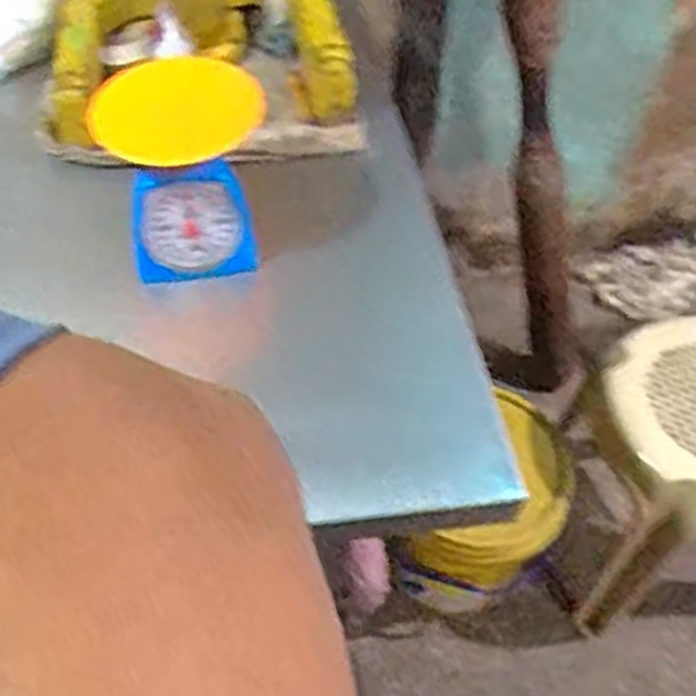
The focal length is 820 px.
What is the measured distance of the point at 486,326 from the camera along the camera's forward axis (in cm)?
182.0

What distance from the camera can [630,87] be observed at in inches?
61.49

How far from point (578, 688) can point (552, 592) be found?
0.160 meters

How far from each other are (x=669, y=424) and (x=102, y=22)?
0.934 m

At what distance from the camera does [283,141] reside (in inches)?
37.98

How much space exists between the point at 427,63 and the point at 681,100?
1.694ft

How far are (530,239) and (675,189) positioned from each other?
516 mm

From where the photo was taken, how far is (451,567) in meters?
1.265

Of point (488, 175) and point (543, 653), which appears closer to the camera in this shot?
point (543, 653)

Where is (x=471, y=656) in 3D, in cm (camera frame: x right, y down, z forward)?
(20.6, 52.5, 143.4)

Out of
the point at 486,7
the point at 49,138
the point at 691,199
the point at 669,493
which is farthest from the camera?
the point at 691,199

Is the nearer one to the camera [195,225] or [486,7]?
[195,225]

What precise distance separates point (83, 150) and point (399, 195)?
1.242ft

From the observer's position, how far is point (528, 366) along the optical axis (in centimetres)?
176.6

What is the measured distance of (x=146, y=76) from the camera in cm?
81.8

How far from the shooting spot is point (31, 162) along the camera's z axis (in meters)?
1.026

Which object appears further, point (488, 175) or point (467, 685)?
point (488, 175)

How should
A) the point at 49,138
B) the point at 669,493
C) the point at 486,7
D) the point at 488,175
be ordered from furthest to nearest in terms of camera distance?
the point at 488,175
the point at 486,7
the point at 669,493
the point at 49,138

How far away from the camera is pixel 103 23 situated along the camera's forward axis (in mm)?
1034

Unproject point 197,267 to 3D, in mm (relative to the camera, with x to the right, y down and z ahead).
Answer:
(-160, -85, 853)

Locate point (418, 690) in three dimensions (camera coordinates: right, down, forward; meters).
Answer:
(0.117, 0.587, 1.435)

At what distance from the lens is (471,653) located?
4.710ft

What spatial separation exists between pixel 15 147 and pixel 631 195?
4.335 feet
